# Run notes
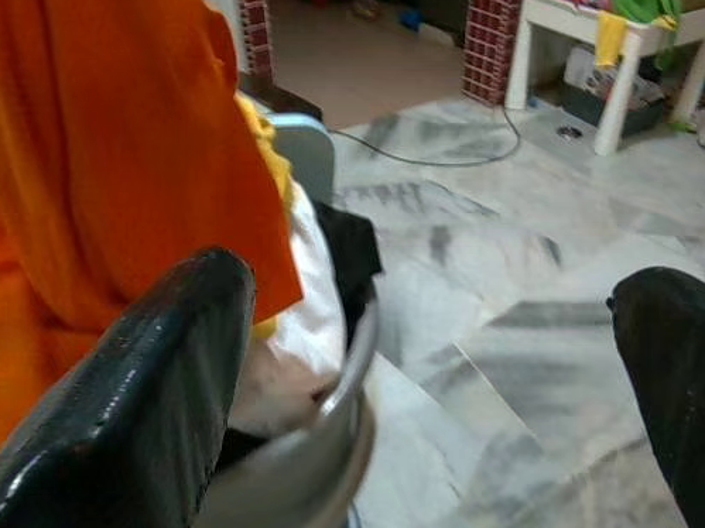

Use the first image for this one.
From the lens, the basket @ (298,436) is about 0.360 metres away.
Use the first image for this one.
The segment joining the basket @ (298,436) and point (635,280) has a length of 0.301 metres.
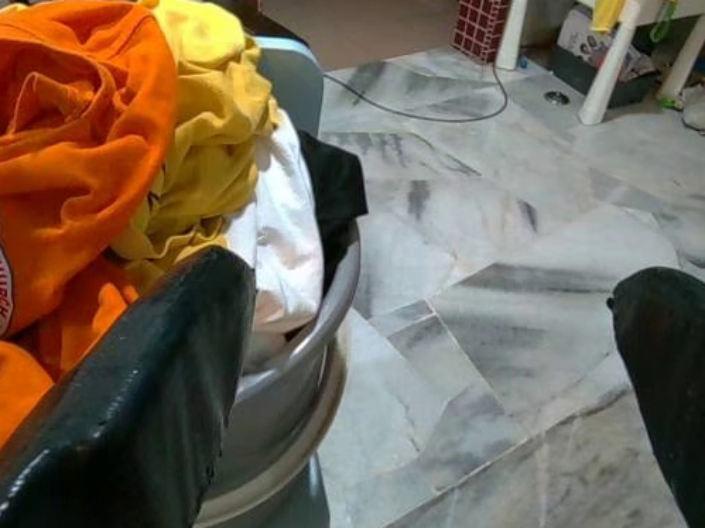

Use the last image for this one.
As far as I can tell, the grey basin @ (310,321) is 0.366 metres from the camera.
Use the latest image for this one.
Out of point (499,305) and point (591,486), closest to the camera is point (591,486).
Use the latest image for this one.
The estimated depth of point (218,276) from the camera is 0.089 metres.
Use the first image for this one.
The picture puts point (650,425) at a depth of 0.087 metres.
